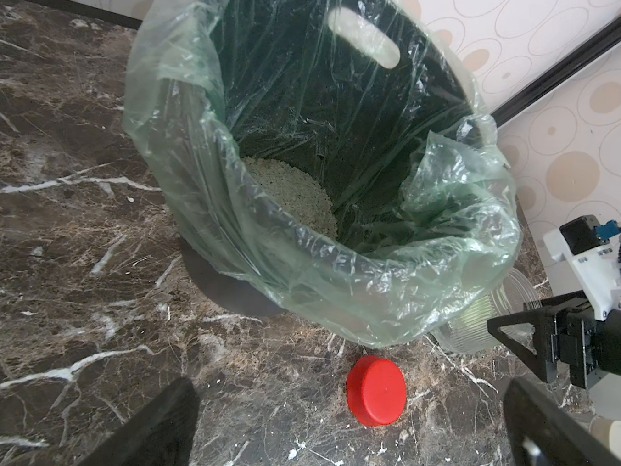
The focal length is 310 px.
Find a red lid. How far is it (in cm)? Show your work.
Position in the image: (376, 392)
Endpoints: (346, 391), (407, 390)
Size in the image = √((407 - 346)² + (391 - 390)²) = 61 px
Real size ≈ 7.3 cm
Depth = focal length · real size / size in the image = 310 · 7.3 / 61 = 37.1 cm
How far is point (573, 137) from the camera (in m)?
0.693
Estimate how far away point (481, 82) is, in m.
0.707
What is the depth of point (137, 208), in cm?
32.3
